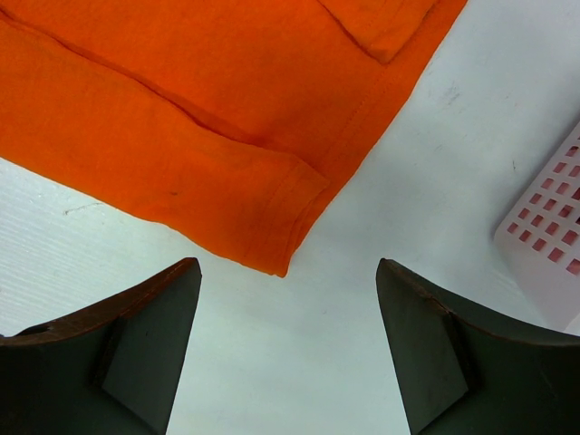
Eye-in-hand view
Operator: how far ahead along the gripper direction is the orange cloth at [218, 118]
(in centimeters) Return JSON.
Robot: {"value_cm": 7.8}
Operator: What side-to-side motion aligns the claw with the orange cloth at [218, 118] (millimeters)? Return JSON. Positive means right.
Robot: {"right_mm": -36}
